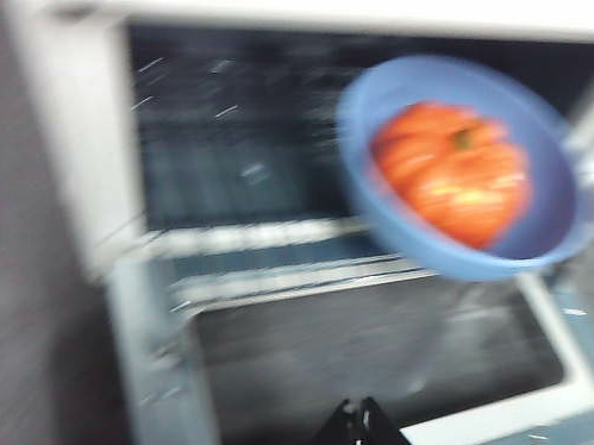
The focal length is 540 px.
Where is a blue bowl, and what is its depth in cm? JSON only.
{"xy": [557, 225], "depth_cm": 28.7}
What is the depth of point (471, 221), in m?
0.27
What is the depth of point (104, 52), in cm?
17.9
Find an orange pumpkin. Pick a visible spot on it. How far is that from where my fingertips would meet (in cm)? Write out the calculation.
Where the fingertips would meet: at (363, 416), depth ≈ 12.3 cm
Orange pumpkin: at (449, 161), depth ≈ 26.8 cm
Ahead = object depth - fingertip depth = 26.8 - 12.3 = 14.5 cm
Right of the fingertips ≈ 4.4 cm
Down from the fingertips ≈ -9.2 cm
Straight-line distance = √(ahead² + right² + down²) = √(14.5² + 4.4² + (-9.2)²) = 17.7 cm
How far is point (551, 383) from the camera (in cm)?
36.1
